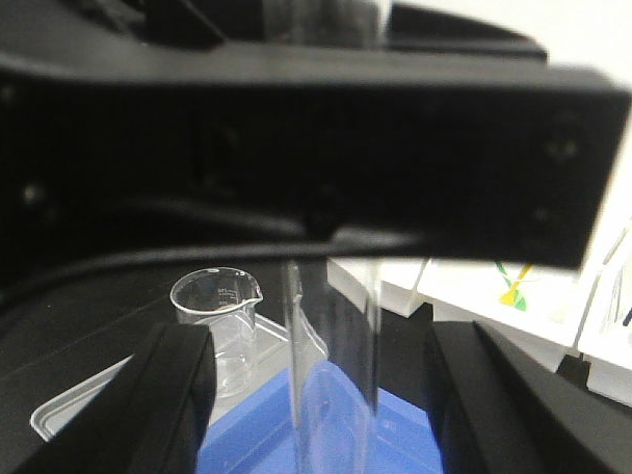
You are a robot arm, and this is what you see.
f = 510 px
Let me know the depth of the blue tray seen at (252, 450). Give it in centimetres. 41.9 centimeters.
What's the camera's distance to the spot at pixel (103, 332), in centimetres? 59.3 centimeters.
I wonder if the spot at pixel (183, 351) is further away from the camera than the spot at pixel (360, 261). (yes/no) Yes.
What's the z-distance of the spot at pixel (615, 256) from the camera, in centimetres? 52.3 centimeters.
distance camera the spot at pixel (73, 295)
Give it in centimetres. 66.0 centimeters.
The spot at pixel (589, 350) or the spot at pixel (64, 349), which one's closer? The spot at pixel (589, 350).
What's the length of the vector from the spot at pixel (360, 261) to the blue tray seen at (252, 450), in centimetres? 39.1 centimeters.
